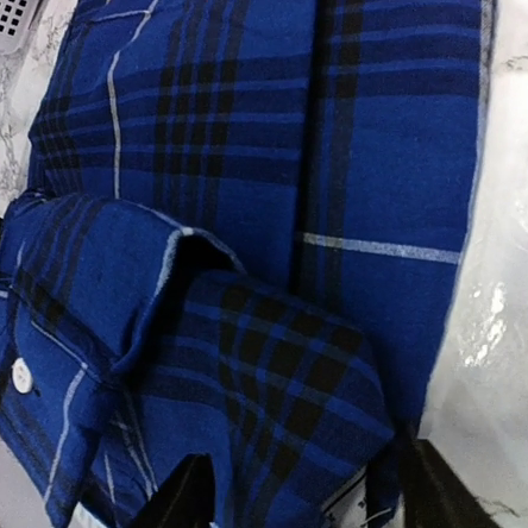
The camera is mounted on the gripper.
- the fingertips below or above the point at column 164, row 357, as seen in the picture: Below.
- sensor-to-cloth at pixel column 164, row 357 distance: 10.8 cm.
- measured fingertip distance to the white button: 10.0 cm.
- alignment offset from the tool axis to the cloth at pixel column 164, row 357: Left: 3.7 cm and up: 1.8 cm.
